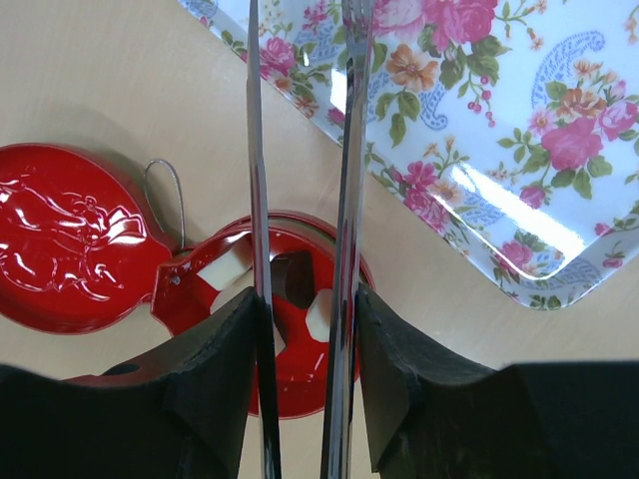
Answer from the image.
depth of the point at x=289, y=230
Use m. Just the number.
0.190
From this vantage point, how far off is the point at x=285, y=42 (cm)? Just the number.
20.2
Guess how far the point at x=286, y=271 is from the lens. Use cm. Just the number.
21.0
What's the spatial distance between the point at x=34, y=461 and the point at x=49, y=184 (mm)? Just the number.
227
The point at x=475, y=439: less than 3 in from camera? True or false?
true
